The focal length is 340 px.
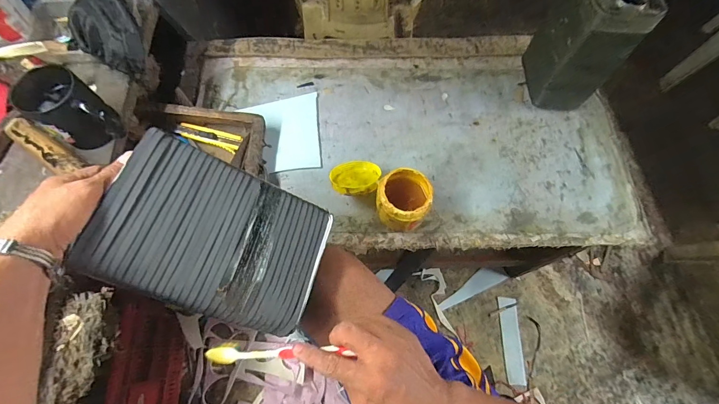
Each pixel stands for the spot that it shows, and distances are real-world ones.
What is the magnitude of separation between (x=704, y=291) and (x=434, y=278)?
2.617 ft

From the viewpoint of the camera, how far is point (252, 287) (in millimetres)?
368

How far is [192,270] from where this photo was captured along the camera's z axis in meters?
0.346

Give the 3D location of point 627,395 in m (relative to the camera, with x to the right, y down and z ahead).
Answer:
(0.747, 0.540, 0.946)

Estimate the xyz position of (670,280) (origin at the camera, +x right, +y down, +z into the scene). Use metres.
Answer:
(0.956, 0.240, 1.044)

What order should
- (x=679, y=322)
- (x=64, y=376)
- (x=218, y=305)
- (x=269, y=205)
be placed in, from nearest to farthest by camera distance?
(x=218, y=305) → (x=269, y=205) → (x=64, y=376) → (x=679, y=322)

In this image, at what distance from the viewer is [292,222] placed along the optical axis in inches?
16.10

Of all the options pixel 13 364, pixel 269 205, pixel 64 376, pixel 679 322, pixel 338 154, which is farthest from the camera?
pixel 679 322

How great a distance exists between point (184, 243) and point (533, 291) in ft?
3.378

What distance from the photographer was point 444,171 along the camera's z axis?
2.265ft

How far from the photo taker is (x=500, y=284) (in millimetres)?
1061

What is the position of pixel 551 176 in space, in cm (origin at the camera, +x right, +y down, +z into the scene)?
(38.6, -5.1, 68.3)

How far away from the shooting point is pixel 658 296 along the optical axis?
104.5 centimetres

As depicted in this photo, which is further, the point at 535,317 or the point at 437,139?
the point at 535,317

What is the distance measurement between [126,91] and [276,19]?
27.71 inches

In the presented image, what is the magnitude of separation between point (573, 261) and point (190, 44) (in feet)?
4.094

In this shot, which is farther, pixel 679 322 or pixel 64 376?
pixel 679 322

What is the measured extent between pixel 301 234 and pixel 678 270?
124.5cm

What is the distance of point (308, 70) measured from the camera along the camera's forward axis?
2.579 feet

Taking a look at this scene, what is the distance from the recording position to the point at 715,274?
3.295 ft

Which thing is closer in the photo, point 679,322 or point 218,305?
point 218,305

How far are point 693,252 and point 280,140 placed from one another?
125.8 centimetres

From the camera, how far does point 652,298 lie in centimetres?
104.8
